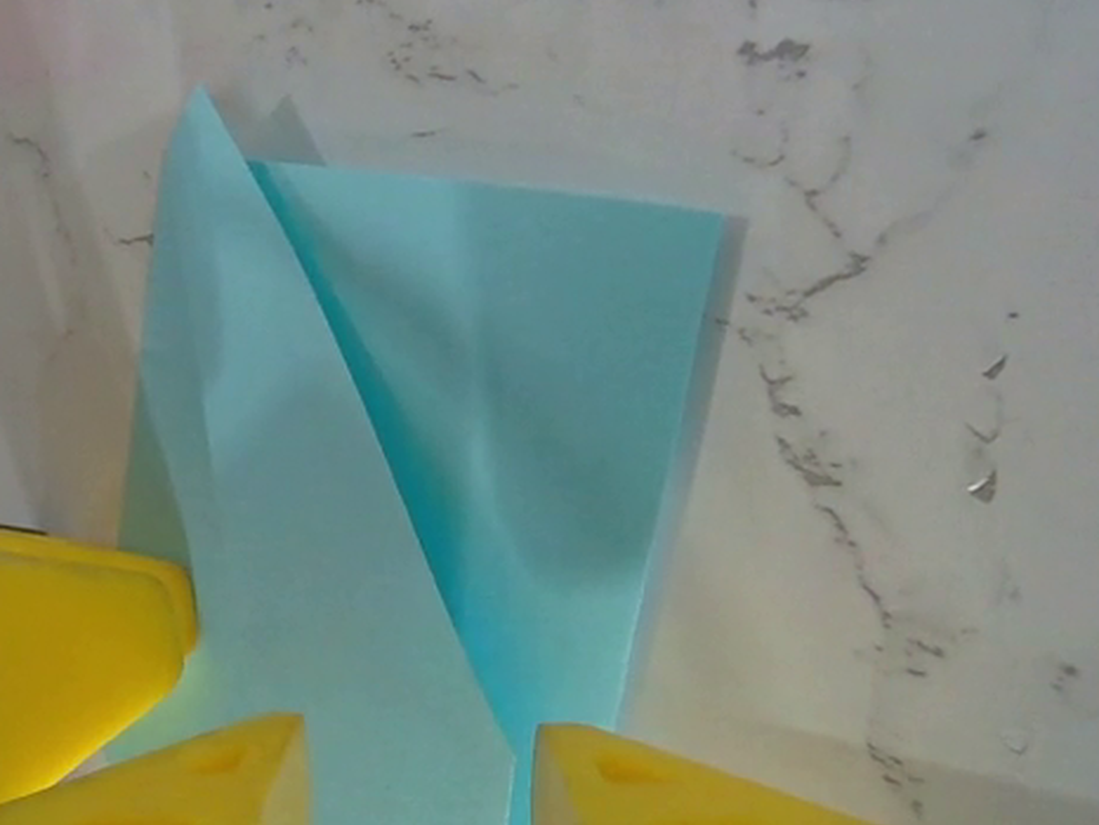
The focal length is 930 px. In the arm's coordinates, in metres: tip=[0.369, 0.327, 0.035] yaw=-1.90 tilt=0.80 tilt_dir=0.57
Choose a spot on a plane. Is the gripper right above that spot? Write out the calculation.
Plane: pixel (477, 404)
Spot straight below the gripper: (517, 726)
Error right in the image: about -0.003 m
Error up in the image: about 0.037 m
Image right, in the arm's axes = (cos(yaw), sin(yaw)) = (cos(-1.90), sin(-1.90)) = (-0.323, -0.946)
Image up, in the arm's axes = (-sin(yaw), cos(yaw)) = (0.946, -0.323)
Move = error right * image right + error up * image up = -0.003 * (-0.323, -0.946) + 0.037 * (0.946, -0.323) = (0.036, -0.009) m
Target = tip + move = (0.369, 0.327) + (0.036, -0.009) = (0.405, 0.318) m
Distance to move = sqrt(0.036^2 + (-0.009)^2) = 0.037 m
Lined up (within 0.02 m)? 0.037 >= 0.02, so no
